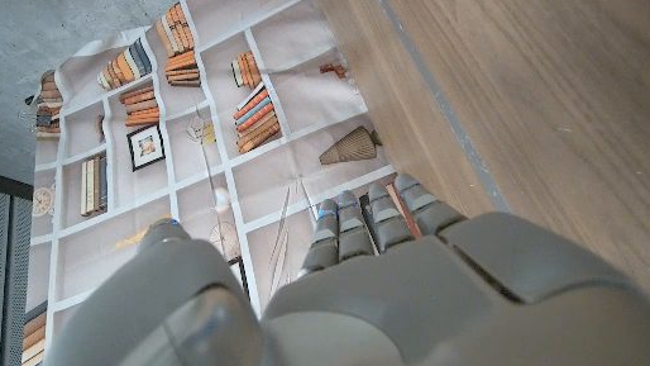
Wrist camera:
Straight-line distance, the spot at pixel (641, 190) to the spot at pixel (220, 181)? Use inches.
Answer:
24.7 in.
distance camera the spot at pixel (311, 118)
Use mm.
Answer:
652 mm.
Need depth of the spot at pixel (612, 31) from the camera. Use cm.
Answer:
14.5 cm.
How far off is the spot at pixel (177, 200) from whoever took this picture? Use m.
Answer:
0.634 m.
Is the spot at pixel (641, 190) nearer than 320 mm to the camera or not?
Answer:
Yep.
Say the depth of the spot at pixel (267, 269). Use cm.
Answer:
55.0 cm.
